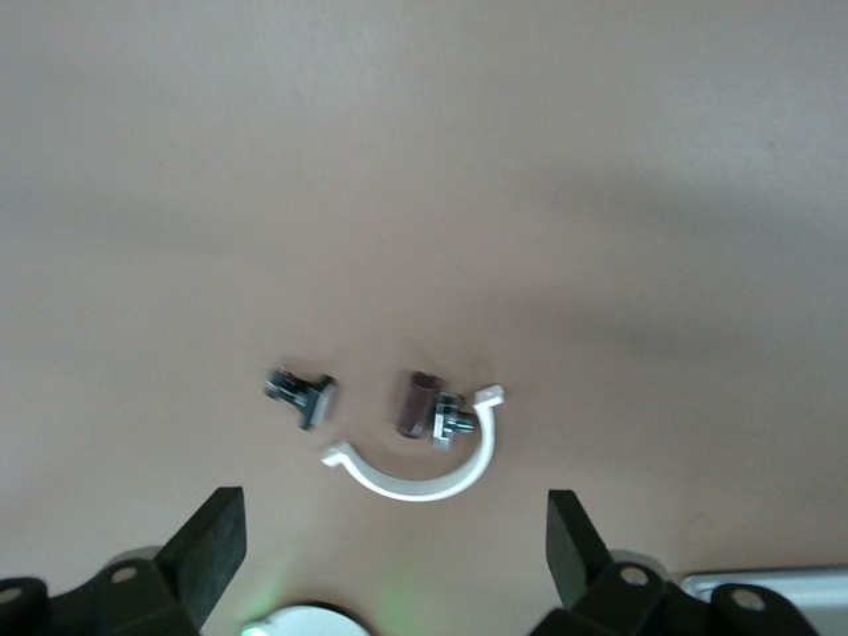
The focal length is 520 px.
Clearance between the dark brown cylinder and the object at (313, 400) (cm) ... 6.9 centimeters
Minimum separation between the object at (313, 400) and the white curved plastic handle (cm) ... 3.5 centimeters
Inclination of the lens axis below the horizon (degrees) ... 68°
